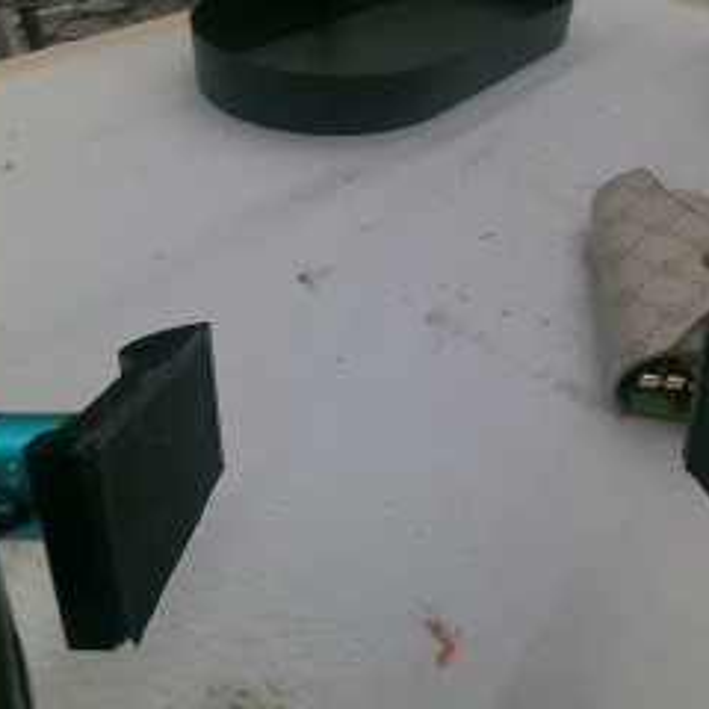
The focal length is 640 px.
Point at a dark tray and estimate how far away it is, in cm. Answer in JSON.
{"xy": [288, 81], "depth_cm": 30.6}
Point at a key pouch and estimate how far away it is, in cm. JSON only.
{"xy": [683, 276], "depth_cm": 20.5}
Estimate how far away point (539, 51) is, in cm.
41.4
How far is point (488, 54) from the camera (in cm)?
36.0
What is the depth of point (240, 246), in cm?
25.2
